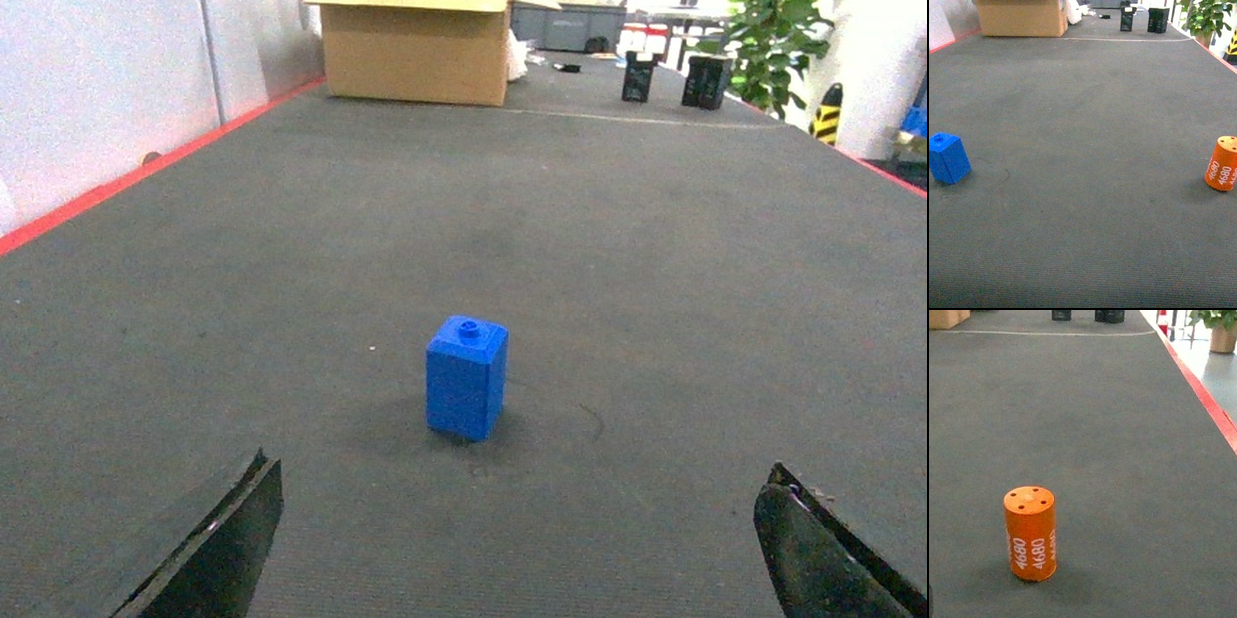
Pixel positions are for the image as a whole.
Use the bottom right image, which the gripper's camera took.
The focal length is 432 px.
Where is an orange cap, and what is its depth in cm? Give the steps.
Position in the image: (1030, 532)
Edges: (1029, 485), (1032, 581)
Apparent size = sqrt((1032 - 1029)^2 + (581 - 485)^2) = 96 px
True size: about 8.8 cm
Distance = focal length * true size / apparent size = 432 * 8.8 / 96 = 39.6 cm
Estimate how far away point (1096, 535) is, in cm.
45.8
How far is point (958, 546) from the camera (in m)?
0.44
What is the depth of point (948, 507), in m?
0.51
